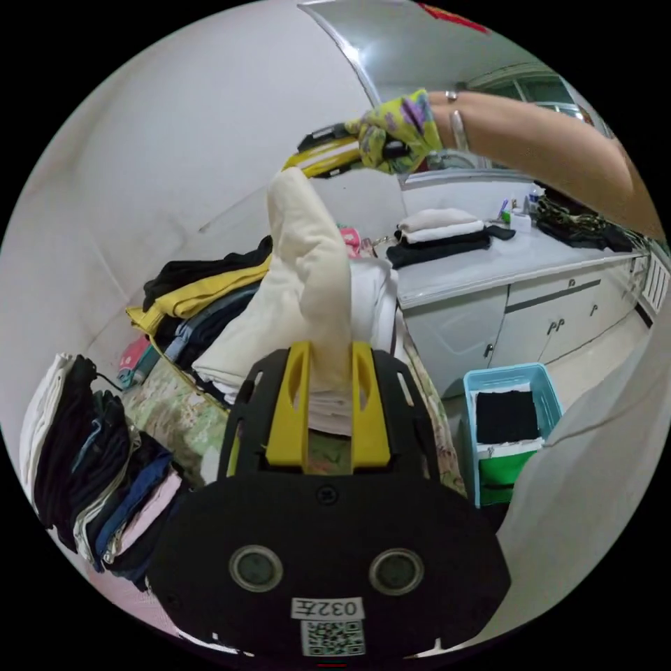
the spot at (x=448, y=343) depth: 69.2 centimeters
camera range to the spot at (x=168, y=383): 70.1 centimeters
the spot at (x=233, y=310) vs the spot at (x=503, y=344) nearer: the spot at (x=233, y=310)
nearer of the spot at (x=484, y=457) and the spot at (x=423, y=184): the spot at (x=484, y=457)
